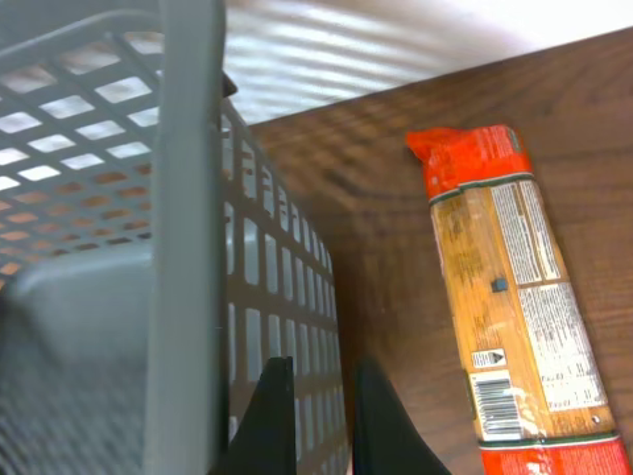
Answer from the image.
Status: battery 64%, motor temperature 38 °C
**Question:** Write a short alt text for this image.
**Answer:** A grey slotted basket next to a red and orange-brown packet on a dark wooden surface.

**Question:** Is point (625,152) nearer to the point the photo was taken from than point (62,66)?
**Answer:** No.

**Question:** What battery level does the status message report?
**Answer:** 64%

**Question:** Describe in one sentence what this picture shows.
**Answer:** A grey plastic basket with slotted sides stands on a dark wood-grain surface beside a red and orange-brown packet, with dark gripper tips at the bottom edge.

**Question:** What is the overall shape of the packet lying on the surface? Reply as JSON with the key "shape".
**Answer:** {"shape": "rectangular"}

